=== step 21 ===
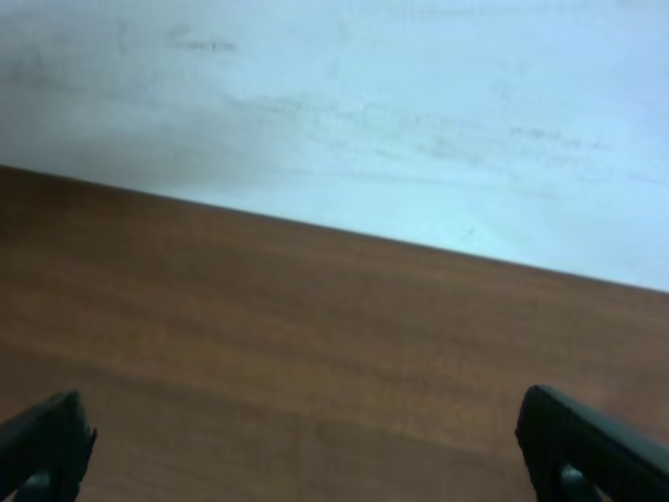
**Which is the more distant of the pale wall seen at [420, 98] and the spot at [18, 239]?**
The spot at [18, 239]

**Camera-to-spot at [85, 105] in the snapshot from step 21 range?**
31 cm

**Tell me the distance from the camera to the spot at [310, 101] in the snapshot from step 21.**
27 cm

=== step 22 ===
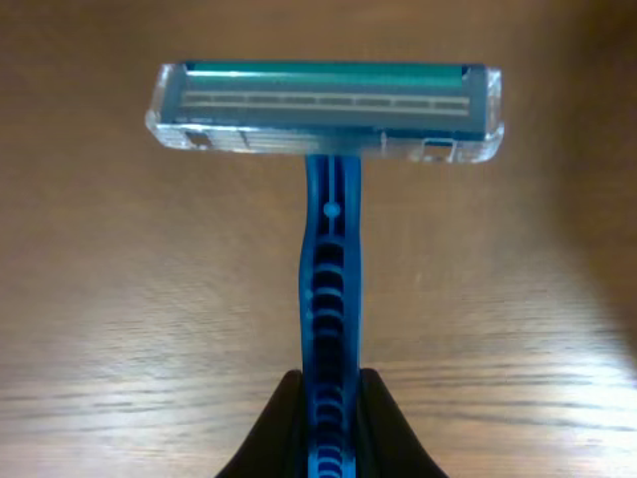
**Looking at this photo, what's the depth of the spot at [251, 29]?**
15 cm

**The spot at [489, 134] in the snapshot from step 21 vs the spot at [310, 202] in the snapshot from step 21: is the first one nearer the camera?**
Yes

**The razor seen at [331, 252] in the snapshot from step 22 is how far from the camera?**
8 cm

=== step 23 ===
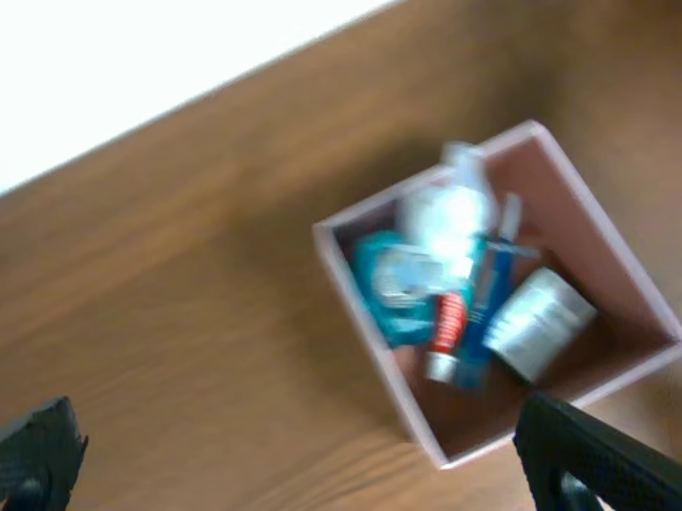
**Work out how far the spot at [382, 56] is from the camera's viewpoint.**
49 cm

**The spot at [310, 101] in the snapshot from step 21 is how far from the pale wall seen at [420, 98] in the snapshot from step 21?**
6 cm

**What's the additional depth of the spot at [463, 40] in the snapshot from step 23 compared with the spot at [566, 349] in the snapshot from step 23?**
8 cm

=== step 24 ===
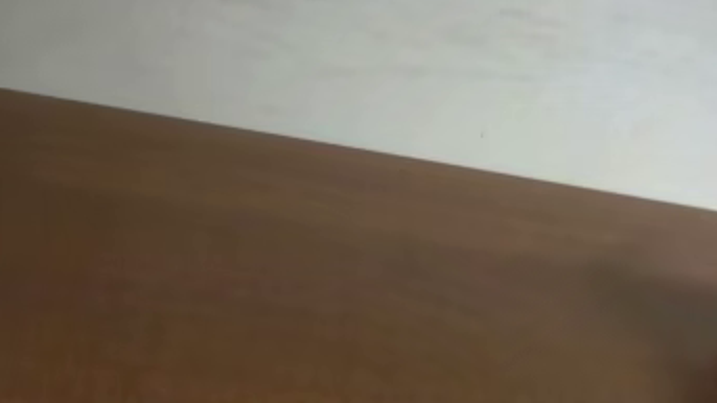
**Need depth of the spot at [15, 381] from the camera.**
32 cm

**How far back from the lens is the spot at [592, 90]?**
61 cm

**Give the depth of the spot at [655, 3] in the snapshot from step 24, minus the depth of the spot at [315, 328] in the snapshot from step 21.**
23 cm

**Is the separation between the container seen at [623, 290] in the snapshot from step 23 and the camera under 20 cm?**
No

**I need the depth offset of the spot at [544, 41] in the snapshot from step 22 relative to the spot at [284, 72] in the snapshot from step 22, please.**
7 cm

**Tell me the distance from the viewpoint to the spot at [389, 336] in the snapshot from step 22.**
18 cm

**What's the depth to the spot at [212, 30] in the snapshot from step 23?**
42 cm

